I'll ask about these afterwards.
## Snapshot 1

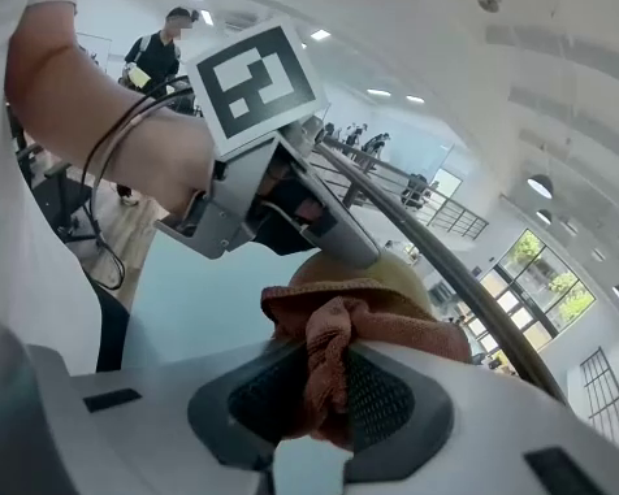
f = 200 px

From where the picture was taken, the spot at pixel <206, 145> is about 0.1 m away.
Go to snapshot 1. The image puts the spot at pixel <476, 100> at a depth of 2.3 m.
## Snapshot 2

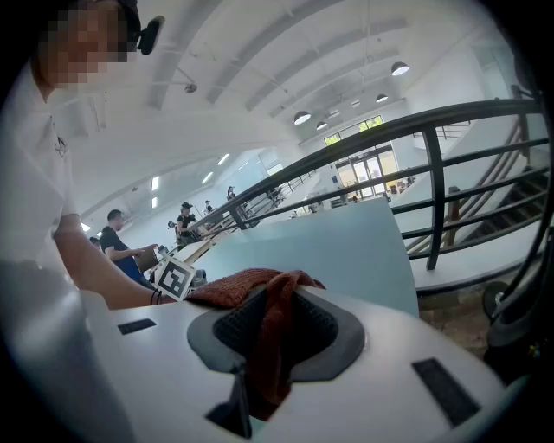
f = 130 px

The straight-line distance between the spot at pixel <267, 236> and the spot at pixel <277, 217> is 3.3 m.
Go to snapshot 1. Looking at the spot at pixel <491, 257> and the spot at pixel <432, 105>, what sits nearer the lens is the spot at pixel <432, 105>.
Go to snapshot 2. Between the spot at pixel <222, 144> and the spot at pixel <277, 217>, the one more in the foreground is the spot at pixel <222, 144>.
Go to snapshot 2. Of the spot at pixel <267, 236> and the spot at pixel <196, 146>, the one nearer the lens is the spot at pixel <267, 236>.
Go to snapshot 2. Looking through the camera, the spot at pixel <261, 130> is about 4.2 m away.
